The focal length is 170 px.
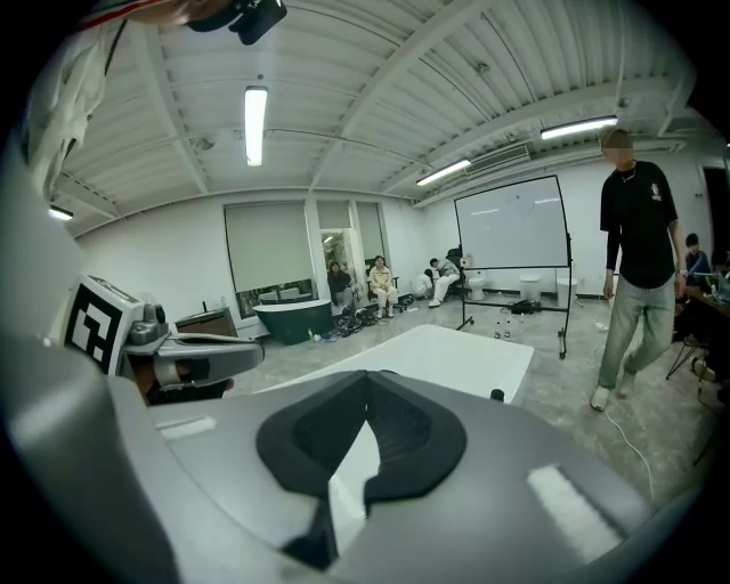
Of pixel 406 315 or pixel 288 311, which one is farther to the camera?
pixel 406 315

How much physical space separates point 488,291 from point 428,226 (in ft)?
7.607

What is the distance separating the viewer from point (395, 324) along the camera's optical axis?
8.977ft

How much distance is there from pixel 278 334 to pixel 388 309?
1.929m

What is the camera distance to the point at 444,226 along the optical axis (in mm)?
4042

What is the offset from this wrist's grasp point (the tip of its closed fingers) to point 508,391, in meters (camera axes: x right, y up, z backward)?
(0.698, -0.458, -0.517)

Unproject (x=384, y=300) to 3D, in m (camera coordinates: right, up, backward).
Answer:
(0.323, -0.233, -3.119)

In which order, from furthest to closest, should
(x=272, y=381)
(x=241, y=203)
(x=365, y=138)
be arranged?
(x=241, y=203), (x=365, y=138), (x=272, y=381)

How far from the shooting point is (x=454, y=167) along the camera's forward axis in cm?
235.3

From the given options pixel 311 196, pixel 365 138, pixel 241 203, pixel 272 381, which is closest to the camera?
pixel 272 381

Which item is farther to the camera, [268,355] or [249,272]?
[249,272]

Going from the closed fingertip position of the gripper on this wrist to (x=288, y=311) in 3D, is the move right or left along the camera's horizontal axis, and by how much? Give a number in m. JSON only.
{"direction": "left", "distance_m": 1.130}

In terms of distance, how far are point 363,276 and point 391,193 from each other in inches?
83.68

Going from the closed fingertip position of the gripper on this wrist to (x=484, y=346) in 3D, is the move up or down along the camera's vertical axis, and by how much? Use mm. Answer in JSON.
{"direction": "down", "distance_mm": 265}

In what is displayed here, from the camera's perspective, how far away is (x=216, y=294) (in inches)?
92.03

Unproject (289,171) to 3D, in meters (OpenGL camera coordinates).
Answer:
(-1.313, 1.954, -2.412)

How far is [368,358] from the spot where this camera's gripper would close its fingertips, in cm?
89.0

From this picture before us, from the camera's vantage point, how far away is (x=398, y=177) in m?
3.121

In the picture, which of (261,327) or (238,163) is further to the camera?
(261,327)

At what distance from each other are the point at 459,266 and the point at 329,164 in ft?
10.688

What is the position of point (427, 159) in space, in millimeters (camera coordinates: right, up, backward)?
(1039, 2240, -2482)

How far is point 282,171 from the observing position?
2.360 meters

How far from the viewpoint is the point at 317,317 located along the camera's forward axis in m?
2.607

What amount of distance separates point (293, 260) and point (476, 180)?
396.3cm

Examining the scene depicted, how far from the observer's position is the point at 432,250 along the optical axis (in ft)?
14.713

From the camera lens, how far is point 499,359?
71.5 centimetres

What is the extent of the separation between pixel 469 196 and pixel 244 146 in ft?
9.308
